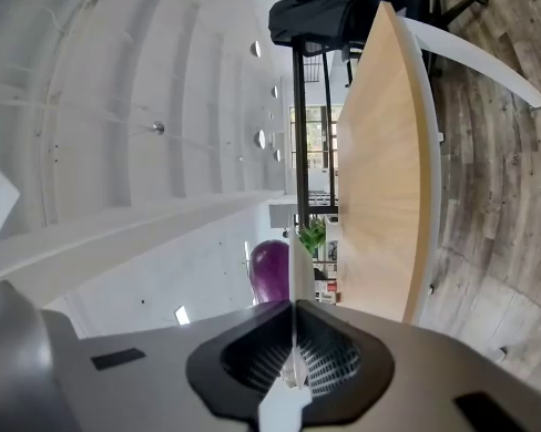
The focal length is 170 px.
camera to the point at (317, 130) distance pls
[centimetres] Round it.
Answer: The point at (317, 130) sits about 613 cm away.
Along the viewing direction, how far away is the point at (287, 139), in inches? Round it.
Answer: Maybe 269 in.
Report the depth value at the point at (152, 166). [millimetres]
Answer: Depth: 2667 mm.
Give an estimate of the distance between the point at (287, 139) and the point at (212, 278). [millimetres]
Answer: approx 6043 mm
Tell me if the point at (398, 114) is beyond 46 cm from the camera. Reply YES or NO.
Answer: NO
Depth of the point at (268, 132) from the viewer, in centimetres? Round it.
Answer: Its depth is about 644 cm.
